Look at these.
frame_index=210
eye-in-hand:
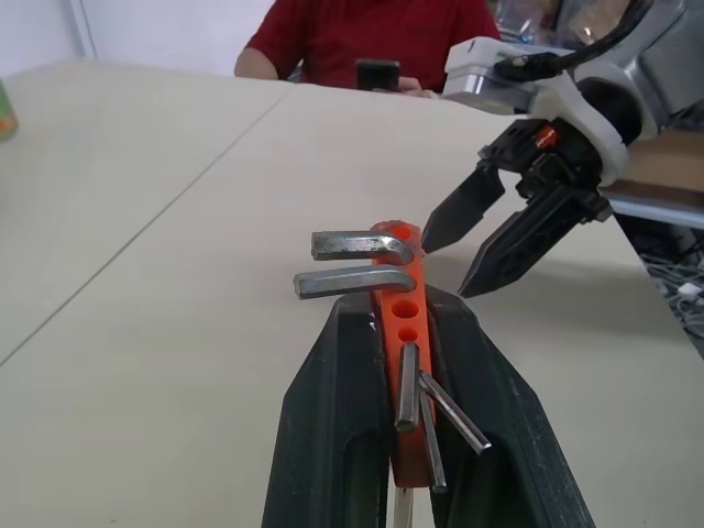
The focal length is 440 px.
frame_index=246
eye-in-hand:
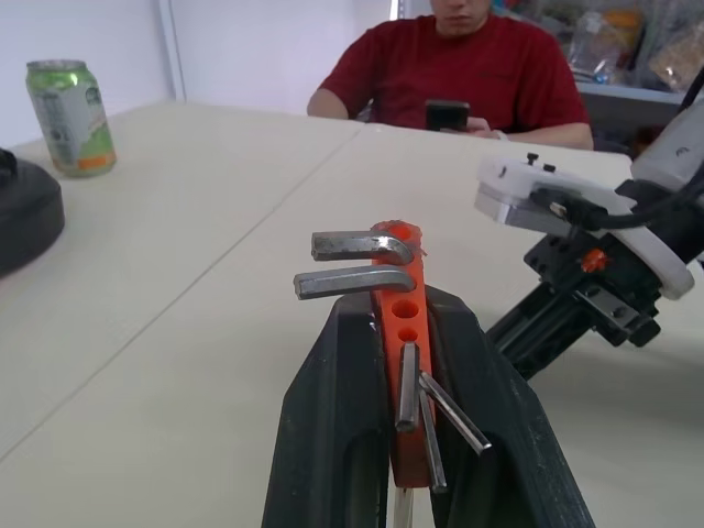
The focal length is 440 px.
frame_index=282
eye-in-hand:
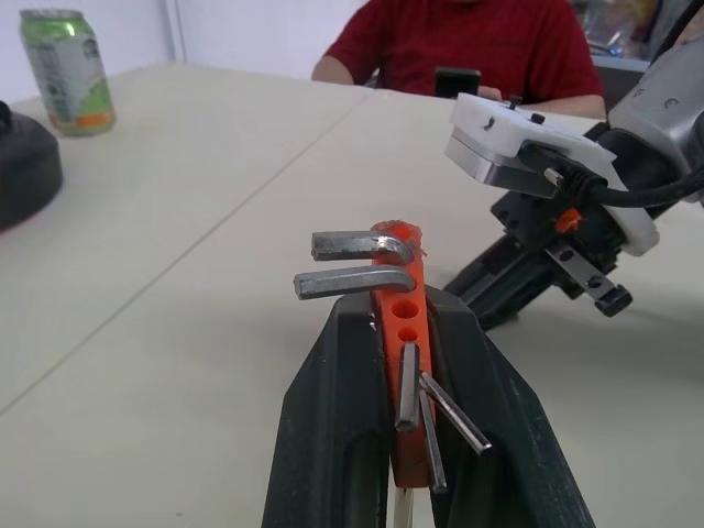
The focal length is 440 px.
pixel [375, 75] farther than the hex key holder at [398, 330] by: 0.94 m
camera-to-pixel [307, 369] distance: 0.07 m
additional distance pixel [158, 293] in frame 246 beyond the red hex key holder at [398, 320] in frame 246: 0.23 m
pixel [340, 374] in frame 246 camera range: 0.06 m
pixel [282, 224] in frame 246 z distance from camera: 0.39 m
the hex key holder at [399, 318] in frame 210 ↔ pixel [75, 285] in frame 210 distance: 0.26 m
